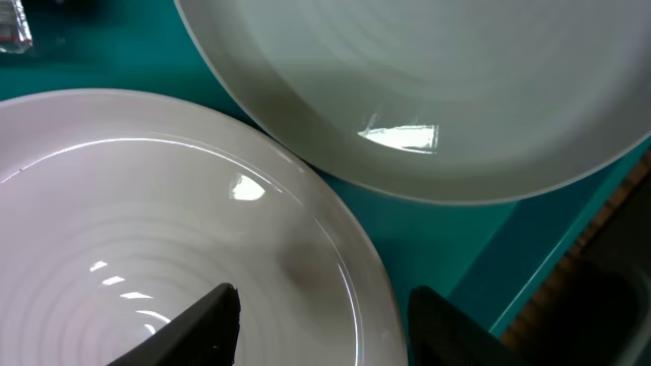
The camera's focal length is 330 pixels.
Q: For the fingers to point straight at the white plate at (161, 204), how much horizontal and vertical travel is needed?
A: 0.056m to the left, then 0.017m up.
